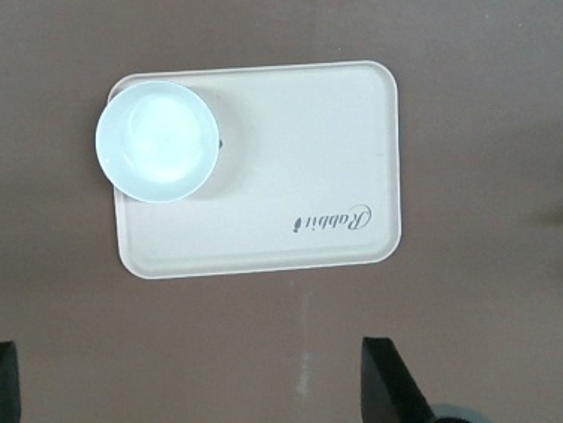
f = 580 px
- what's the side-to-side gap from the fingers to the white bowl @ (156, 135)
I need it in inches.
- Left 2.6 inches.
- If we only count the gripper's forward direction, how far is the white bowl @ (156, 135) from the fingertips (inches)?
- 17.3 inches.
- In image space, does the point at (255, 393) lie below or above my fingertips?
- Below.
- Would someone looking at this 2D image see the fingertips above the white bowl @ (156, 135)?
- No.
